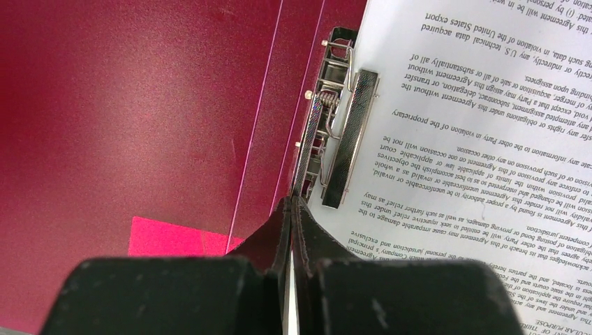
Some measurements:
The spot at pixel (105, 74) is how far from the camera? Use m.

0.146 meters

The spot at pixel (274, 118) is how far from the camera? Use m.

0.149 meters

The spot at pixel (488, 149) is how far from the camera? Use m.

0.148 meters

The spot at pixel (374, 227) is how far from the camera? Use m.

0.159 meters

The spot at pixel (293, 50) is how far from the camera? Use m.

0.140 meters

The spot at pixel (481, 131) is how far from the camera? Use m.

0.146 meters

